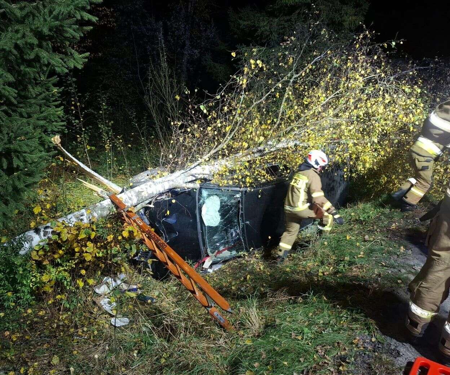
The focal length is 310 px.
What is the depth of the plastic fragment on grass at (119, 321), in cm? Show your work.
Edge pixels: (110, 321), (129, 321)
True size ≈ 22.1 cm
Size in pixels = 129 - 110 = 19 px
Depth = focal length · true size / size in pixels = 310 · 22.1 / 19 = 360.6 cm
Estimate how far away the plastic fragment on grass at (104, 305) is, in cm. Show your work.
Edge pixels: (93, 298), (116, 313)
True size ≈ 33.2 cm
Size in pixels = √((116 - 93)² + (313 - 298)²) = 27 px
Depth = focal length · true size / size in pixels = 310 · 33.2 / 27 = 381.2 cm
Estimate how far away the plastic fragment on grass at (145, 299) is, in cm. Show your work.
Edge pixels: (136, 296), (154, 301)
True size ≈ 24.3 cm
Size in pixels = √((154 - 136)² + (301 - 296)²) = 19 px
Depth = focal length · true size / size in pixels = 310 · 24.3 / 19 = 396.5 cm
